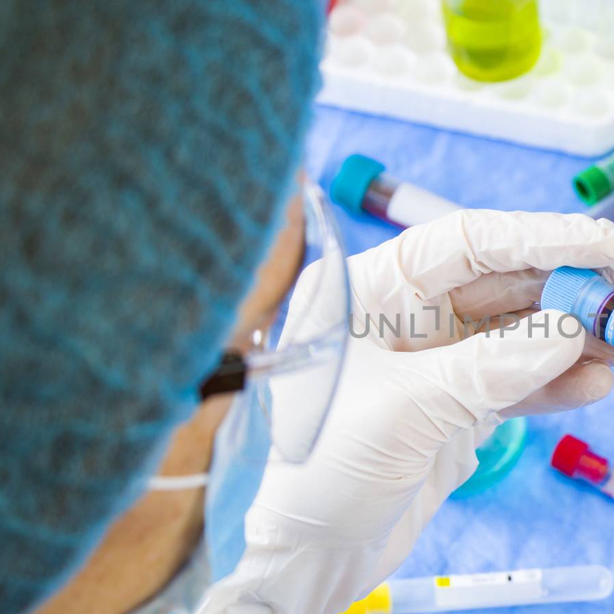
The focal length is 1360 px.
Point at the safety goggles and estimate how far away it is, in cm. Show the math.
Pixel: (297, 342)
Endpoints: (274, 454), (327, 201)
Size in pixels = √((327 - 274)² + (454 - 201)²) = 258 px
Real size ≈ 6.3 cm
Distance from the camera = focal length · real size / size in pixels = 1360 · 6.3 / 258 = 33.2 cm
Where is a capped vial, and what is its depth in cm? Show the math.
Pixel: (385, 194)
Endpoints: (335, 177), (460, 208)
Size in pixels = √((460 - 335)² + (208 - 177)²) = 129 px
Real size ≈ 4.8 cm
Distance from the camera = focal length · real size / size in pixels = 1360 · 4.8 / 129 = 50.6 cm
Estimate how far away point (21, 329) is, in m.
0.253
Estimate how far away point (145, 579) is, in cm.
31.8
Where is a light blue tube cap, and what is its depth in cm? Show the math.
Pixel: (576, 293)
Endpoints: (543, 289), (607, 297)
Size in pixels = √((607 - 543)² + (297 - 289)²) = 64 px
Real size ≈ 1.8 cm
Distance from the camera = focal length · real size / size in pixels = 1360 · 1.8 / 64 = 38.2 cm
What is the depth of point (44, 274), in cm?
25.2
